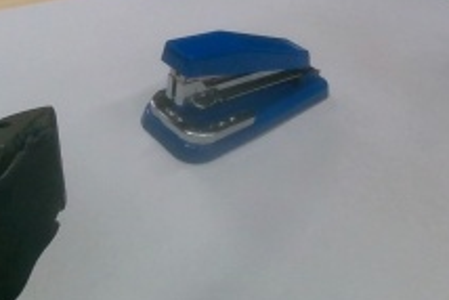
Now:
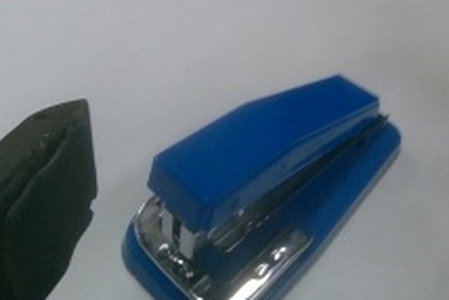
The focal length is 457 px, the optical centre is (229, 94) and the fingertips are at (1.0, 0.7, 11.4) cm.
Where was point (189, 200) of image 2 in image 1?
[181, 58]
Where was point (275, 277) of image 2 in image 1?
[230, 132]
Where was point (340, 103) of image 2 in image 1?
[281, 46]
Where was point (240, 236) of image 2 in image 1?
[210, 101]
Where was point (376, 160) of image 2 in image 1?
[308, 94]
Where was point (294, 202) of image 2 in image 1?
[247, 97]
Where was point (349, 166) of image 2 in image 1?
[288, 93]
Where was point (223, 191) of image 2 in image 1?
[199, 56]
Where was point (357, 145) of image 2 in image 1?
[294, 82]
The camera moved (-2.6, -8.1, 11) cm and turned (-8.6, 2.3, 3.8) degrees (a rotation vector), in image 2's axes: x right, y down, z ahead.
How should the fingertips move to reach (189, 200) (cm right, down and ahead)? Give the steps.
Same point in image 1: (181, 58)
Lens distortion: small
With the camera's turn undone = (181, 58) rotated by (8.6, -2.3, -3.8) degrees = (156, -9)
Disparity in y = -9 - 200 = -209 px
Pixels from centre = -9 - 94 = -103 px
Depth = (focal length × move down - pixels from centre × move ahead) / disparity = (457 × (-8.1) - (-103) × 11) / (-209) = (-3701.7 - (-1133)) / (-209) = -2568.7 / (-209) = 12.3 cm
Right of the camera = (x - centre x) × depth / focal length = (189 - 229) × 12.3 / 457 = -1.1 cm
Down from the camera = (y - centre y) × depth / focal length = (200 - 94) × 12.3 / 457 = 2.9 cm
Offset = (right, down, depth) - fingertips = (-1.1, 2.9, 12.3) - (1.0, 0.7, 11.4) = (-2.1, 2.2, 0.9) cm
Between the fingers? no
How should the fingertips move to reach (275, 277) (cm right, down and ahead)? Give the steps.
Same point in image 1: (230, 132)
Lens distortion: small
With the camera's turn undone = (230, 132) rotated by (8.6, -2.3, -3.8) degrees = (212, 64)
Disparity in y = 64 - 277 = -213 px
Pixels from centre = 64 - 94 = -30 px
Depth = (focal length × move down - pixels from centre × move ahead) / disparity = (457 × (-8.1) - (-30) × 11) / (-213) = (-3701.7 - (-330)) / (-213) = -3371.7 / (-213) = 15.8 cm
Right of the camera = (x - centre x) × depth / focal length = (275 - 229) × 15.8 / 457 = 1.6 cm
Down from the camera = (y - centre y) × depth / focal length = (277 - 94) × 15.8 / 457 = 6.3 cm
Offset = (right, down, depth) - fingertips = (1.6, 6.3, 15.8) - (1.0, 0.7, 11.4) = (0.6, 5.6, 4.4) cm
Between the fingers? no
